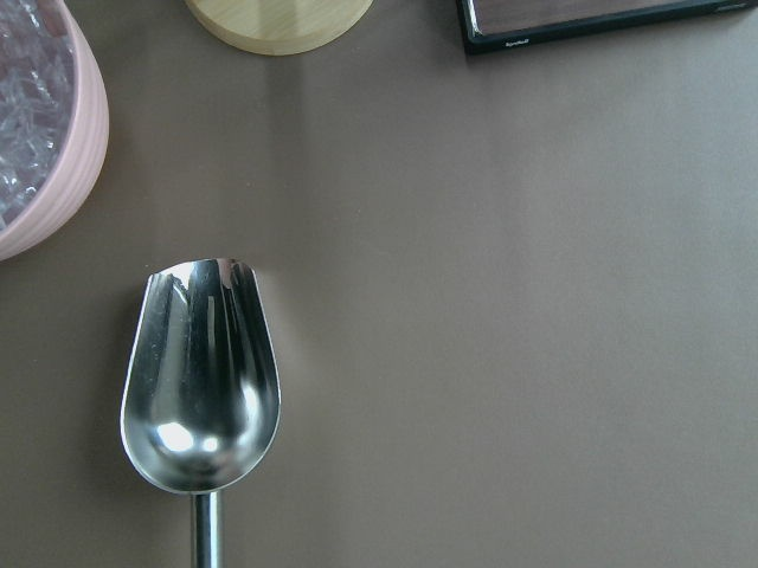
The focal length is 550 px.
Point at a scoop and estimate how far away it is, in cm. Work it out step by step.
Position in the image: (203, 392)
Endpoints: (122, 398), (277, 424)
Size in pixels = sqrt((277 - 122)^2 + (424 - 398)^2) = 157 px
Real size: about 9.7 cm
Depth = focal length * real size / size in pixels = 550 * 9.7 / 157 = 34.0 cm
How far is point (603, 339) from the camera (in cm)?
36.2
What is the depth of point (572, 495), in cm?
35.5
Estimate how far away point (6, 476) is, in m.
0.367
